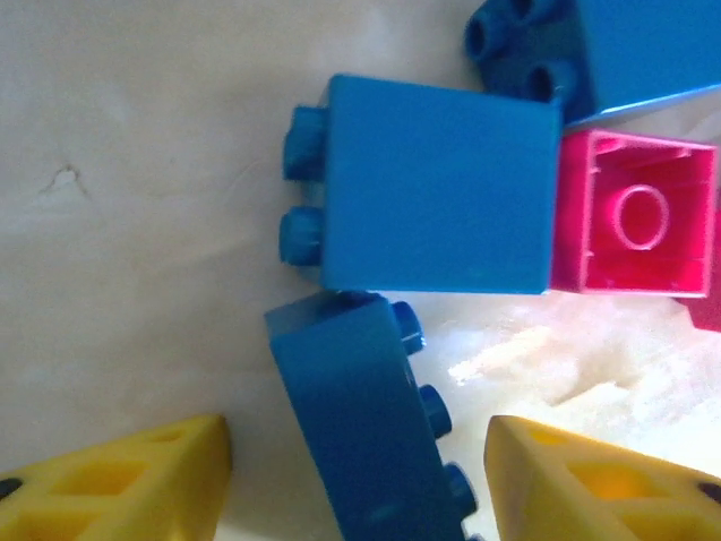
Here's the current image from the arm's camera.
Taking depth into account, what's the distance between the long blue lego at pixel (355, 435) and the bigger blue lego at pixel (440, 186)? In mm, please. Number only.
41
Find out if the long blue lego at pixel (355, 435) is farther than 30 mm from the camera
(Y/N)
Y
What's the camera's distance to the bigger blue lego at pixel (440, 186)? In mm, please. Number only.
69
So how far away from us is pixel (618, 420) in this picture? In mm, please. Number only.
118
